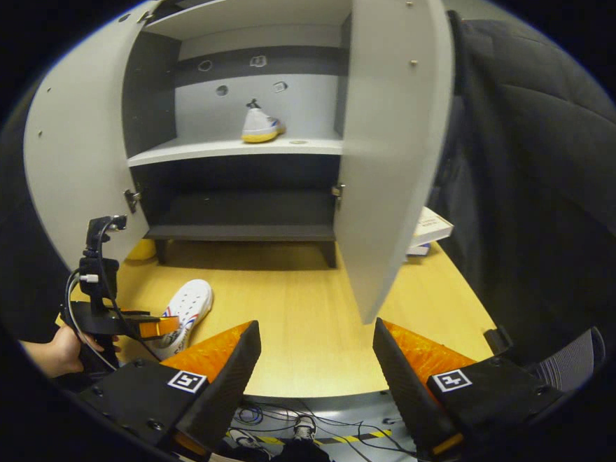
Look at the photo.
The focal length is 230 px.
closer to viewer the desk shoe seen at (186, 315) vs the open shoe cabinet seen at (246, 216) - The desk shoe
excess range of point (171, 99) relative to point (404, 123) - 0.31 m
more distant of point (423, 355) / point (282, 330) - Point (282, 330)
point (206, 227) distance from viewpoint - 0.47 m
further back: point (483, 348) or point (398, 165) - Point (483, 348)
